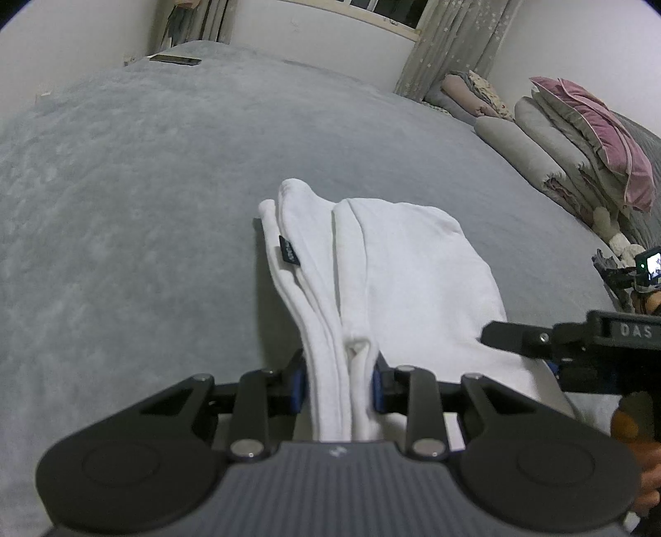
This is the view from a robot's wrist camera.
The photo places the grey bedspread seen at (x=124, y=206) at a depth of 7.6 inches.
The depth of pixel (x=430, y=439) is 2.4 inches.
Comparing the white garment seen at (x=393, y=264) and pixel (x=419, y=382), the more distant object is the white garment seen at (x=393, y=264).
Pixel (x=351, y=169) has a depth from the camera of 14.8 inches.
